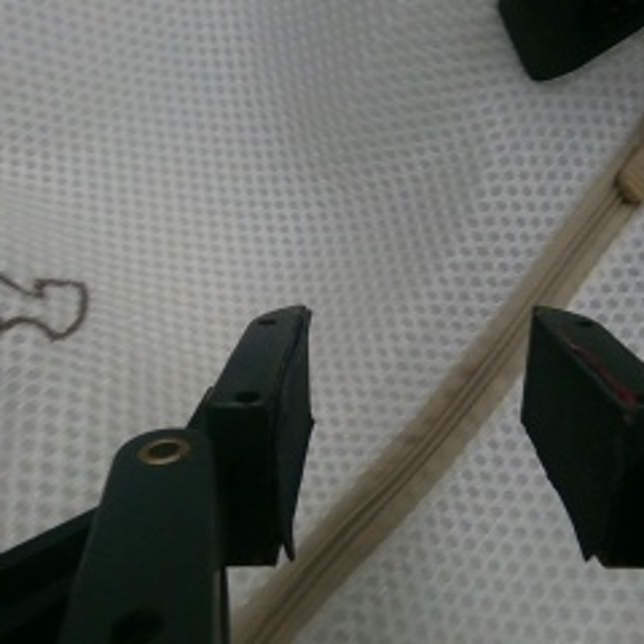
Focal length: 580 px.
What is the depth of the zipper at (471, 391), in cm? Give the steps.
Physical span ≈ 1.4 cm
Endpoints: (449, 373), (492, 409)
Span in the image = √((492 − 449)² + (409 − 373)²) = 56 px
Depth = focal length × physical span ÷ span in the image = 580 × 1.4 ÷ 56 = 14.5 cm
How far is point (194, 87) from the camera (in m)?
0.193
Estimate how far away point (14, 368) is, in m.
0.147
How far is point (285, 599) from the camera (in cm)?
13.0
